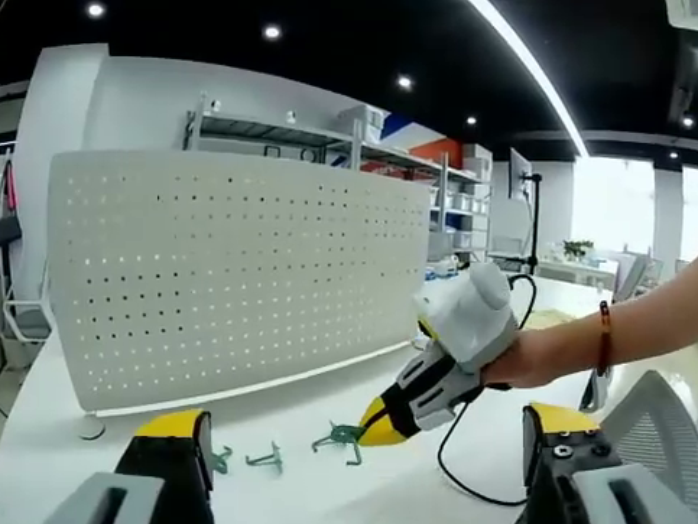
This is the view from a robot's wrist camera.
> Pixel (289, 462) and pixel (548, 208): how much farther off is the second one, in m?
4.50 meters
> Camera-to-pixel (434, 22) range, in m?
2.14 meters
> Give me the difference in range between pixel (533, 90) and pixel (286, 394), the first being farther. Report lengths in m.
2.58 meters
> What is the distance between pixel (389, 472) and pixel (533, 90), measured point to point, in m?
4.44 meters
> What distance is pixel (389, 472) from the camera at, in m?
0.29 meters
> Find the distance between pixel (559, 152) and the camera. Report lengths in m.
4.49 meters
